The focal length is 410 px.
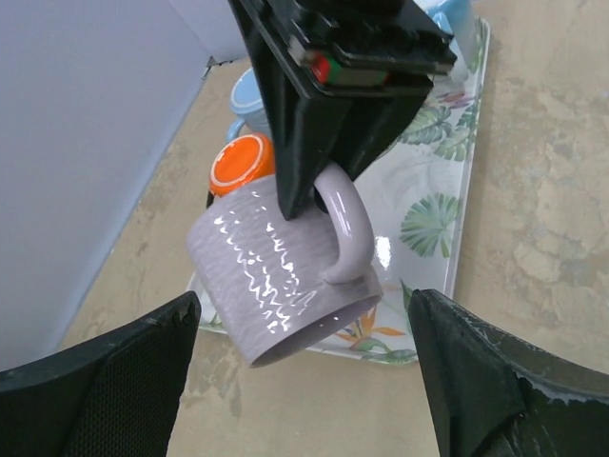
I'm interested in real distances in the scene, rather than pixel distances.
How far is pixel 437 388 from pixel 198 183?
0.55 meters

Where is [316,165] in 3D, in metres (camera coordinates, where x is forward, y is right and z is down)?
(0.186, 0.006, -0.029)

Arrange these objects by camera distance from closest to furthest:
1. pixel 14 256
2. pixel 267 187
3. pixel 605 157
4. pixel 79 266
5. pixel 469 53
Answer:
pixel 267 187 → pixel 605 157 → pixel 469 53 → pixel 14 256 → pixel 79 266

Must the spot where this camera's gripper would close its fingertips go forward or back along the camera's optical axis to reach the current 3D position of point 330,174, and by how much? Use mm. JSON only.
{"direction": "forward", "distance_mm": 45}

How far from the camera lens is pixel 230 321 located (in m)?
0.22

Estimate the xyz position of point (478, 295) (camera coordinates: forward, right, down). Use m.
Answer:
(0.339, 0.149, 0.057)

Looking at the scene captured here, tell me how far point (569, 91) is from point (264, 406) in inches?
17.16

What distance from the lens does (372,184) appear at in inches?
17.80

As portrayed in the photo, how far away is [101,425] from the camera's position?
90 mm

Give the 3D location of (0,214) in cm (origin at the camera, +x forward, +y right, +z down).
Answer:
(55.5, -39.3, -1.8)

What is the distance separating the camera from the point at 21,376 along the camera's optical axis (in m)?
0.08

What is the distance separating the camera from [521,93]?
16.79 inches

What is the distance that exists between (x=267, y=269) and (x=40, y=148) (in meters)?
0.54

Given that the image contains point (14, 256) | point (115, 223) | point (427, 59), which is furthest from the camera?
point (115, 223)

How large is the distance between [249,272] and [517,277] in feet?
0.79

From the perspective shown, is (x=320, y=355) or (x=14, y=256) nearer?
(x=320, y=355)

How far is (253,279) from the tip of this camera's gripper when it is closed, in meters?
0.07

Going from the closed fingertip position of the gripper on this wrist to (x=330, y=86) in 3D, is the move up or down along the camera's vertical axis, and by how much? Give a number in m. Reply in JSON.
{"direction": "up", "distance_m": 0.079}

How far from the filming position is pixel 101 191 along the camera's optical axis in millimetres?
663

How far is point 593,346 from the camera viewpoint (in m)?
0.28

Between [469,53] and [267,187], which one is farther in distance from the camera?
[469,53]

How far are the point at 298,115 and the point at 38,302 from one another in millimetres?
583

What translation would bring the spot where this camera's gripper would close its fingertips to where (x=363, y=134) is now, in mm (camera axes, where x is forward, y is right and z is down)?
(40, 24, -70)

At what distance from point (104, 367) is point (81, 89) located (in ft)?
2.18

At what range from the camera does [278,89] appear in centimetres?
19.6

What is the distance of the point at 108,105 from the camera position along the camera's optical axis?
2.210 ft

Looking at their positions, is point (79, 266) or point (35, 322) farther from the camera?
point (79, 266)
